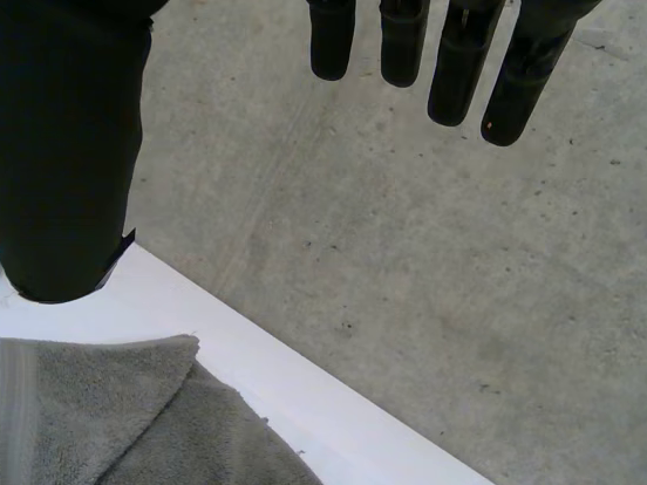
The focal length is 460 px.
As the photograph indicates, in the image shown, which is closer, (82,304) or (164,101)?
(82,304)

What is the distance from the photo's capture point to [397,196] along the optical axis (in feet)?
2.16

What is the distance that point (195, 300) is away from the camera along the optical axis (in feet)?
2.25

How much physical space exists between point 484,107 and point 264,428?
485mm

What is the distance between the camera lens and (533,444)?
62.3cm

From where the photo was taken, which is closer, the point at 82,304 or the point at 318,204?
the point at 82,304

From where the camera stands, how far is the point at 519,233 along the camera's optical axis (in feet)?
2.02

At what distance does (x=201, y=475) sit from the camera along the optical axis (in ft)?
1.18

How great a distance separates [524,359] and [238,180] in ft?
1.59

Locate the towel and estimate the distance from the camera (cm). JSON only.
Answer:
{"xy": [97, 434], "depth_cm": 32.4}

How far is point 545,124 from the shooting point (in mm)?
600

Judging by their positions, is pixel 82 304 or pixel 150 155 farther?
pixel 150 155

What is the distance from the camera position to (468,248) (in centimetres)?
63.5

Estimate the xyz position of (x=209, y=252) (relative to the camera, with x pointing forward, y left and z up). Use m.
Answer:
(0.744, 0.185, -0.016)

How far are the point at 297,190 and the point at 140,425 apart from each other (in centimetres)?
41.8

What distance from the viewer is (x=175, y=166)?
755 mm

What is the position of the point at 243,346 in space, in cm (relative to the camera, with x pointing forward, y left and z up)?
(63.1, 10.9, -14.1)

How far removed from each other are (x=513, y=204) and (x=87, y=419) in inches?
21.29
